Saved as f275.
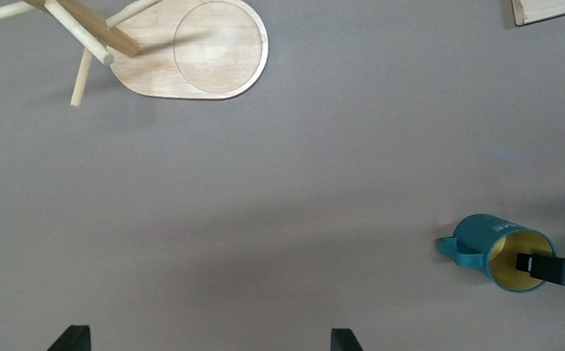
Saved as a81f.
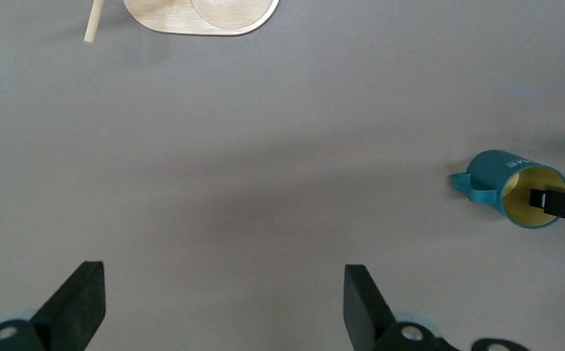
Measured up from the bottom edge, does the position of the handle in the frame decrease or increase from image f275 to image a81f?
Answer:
Increase.
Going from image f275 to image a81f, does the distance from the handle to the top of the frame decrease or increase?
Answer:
Decrease.
